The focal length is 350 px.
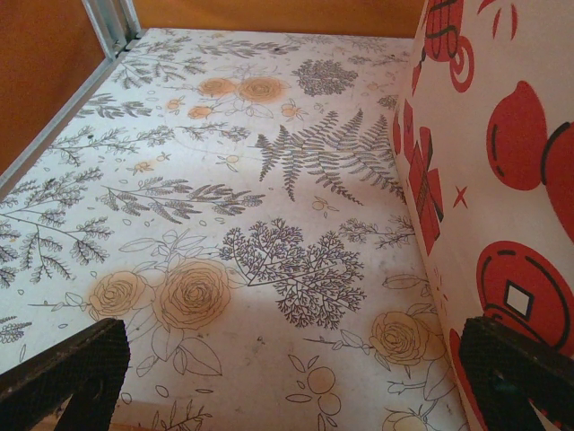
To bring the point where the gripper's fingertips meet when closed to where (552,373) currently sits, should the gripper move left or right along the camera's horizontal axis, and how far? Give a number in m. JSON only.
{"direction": "right", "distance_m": 0.047}

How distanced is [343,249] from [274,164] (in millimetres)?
81

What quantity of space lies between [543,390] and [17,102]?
392 mm

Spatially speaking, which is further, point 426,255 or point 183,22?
point 183,22

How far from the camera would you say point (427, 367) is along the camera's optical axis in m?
0.157

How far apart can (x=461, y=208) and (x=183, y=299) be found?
13.8cm

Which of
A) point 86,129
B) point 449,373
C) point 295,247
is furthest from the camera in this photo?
point 86,129

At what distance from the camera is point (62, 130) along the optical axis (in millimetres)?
282

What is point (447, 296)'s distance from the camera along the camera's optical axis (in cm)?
15.4

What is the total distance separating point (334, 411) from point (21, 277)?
17.9 cm

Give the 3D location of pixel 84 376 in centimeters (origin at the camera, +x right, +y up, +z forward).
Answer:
(-4.5, -3.6, 7.7)

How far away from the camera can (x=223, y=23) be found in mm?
413

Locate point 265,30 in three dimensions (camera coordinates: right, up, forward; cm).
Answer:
(-2.6, 21.8, 41.2)

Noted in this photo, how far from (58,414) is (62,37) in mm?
356

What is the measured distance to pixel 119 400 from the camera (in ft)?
0.498

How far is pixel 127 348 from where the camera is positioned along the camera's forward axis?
9.7 cm

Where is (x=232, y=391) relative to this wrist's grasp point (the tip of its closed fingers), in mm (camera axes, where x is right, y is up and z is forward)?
(-26, -45, 58)

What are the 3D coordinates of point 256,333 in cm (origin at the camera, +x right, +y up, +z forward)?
(-1.5, -5.7, 16.9)

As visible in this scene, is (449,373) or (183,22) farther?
(183,22)

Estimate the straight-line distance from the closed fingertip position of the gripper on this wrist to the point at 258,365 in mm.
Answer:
75

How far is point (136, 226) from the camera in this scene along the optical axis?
21.2 cm

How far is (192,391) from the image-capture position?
15.3cm

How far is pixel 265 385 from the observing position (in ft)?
0.506

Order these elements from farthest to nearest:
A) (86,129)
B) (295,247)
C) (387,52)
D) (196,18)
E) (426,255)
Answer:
(196,18), (387,52), (86,129), (295,247), (426,255)

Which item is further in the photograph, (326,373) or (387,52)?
(387,52)

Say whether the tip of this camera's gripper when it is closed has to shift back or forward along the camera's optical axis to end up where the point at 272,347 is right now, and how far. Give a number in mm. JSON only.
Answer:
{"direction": "forward", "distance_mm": 69}

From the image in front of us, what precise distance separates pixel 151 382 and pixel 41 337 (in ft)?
0.206
